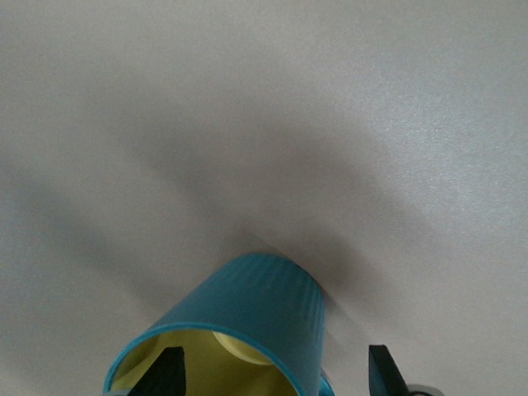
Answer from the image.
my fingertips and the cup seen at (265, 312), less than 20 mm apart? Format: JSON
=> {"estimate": false}
